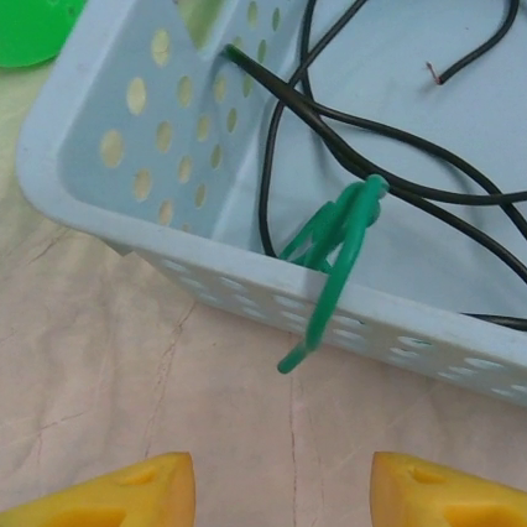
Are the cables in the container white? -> No, they are black.
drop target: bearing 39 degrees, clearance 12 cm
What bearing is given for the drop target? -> 39 degrees
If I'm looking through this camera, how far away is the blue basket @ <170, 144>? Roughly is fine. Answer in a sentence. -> Its depth is about 13 cm.
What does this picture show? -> A light blue plastic basket with holes in its sides sits on a pale, veined surface, holding black cables, with a green plastic item hooked over its rim.
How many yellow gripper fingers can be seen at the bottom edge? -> Two
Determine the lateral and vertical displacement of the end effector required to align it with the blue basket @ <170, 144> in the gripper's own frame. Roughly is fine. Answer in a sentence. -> I'd say 3 cm left and 5 cm up.
